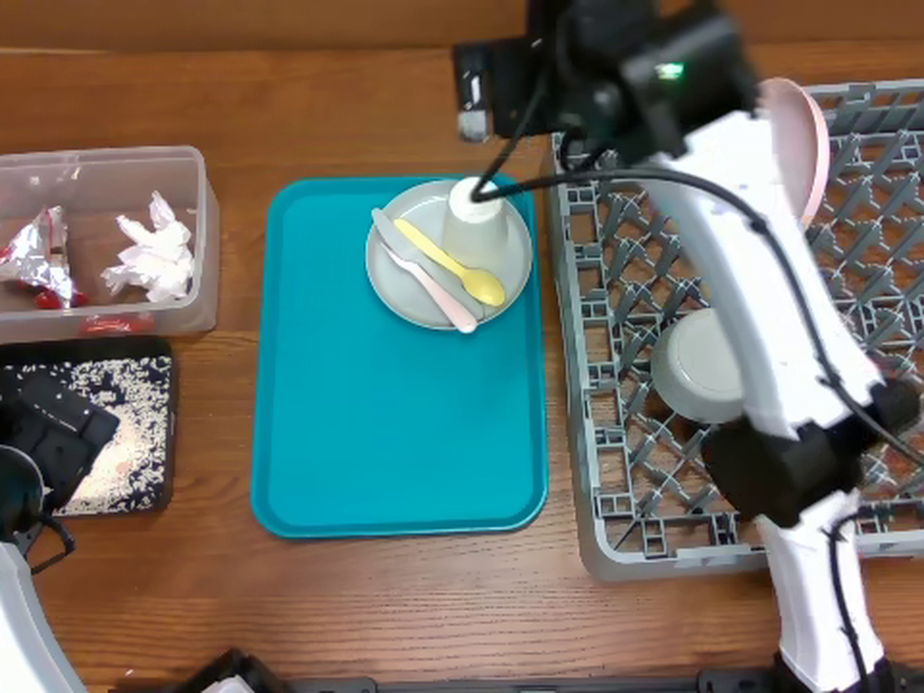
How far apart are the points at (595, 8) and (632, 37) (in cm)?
4.3
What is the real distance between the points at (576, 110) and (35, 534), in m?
0.437
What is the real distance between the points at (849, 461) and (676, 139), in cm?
24.2
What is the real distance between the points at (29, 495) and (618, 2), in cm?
45.3
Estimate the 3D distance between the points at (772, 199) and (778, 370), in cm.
9.3
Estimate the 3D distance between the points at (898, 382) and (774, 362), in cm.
8.0
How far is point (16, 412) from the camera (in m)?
0.575
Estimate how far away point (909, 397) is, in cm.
49.0
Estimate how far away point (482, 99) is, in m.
0.639
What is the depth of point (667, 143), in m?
0.458
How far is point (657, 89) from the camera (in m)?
0.456
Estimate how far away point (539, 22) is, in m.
0.528
